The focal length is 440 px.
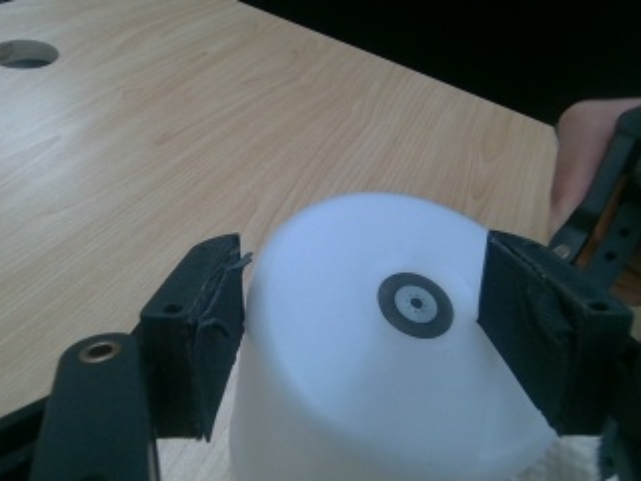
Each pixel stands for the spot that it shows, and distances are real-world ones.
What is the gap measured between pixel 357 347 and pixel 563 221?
118mm

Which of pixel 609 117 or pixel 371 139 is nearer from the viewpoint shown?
pixel 609 117

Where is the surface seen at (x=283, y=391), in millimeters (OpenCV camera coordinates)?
(-7, 27, 78)

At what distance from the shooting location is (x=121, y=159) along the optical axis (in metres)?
0.294

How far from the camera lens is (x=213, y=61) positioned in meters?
0.407

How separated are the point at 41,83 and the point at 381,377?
1.218 feet

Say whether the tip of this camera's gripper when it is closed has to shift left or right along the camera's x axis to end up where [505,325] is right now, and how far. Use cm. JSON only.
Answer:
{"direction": "right", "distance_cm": 2.7}

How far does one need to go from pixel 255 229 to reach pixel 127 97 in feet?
0.551

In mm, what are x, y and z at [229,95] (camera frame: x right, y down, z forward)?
(-78, -125, 373)

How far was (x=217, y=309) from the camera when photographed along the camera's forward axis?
78 mm

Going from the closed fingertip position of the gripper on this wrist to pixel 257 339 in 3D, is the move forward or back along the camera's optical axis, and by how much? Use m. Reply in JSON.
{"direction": "back", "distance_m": 0.029}

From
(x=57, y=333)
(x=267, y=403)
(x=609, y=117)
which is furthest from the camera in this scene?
(x=57, y=333)

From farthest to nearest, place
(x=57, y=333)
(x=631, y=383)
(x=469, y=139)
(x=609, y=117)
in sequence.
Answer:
(x=469, y=139) → (x=57, y=333) → (x=609, y=117) → (x=631, y=383)

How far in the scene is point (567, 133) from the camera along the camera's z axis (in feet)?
0.579

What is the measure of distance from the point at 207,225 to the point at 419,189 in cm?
16.5

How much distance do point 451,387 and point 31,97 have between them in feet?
1.194

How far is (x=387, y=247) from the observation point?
101mm

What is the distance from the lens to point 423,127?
1.319 ft

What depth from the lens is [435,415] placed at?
0.077 metres

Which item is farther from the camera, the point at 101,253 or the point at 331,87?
the point at 331,87

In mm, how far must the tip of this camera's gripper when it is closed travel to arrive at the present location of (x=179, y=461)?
129

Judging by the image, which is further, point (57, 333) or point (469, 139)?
point (469, 139)

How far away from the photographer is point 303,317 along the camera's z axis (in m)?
0.086

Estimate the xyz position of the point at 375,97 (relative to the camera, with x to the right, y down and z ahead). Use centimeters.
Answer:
(5.3, -13.9, 42.3)

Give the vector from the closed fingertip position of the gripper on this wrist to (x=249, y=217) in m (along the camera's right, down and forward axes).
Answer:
(-0.055, -0.022, 0.169)

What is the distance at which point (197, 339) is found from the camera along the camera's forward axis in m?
0.069

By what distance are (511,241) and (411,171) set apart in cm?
27.0
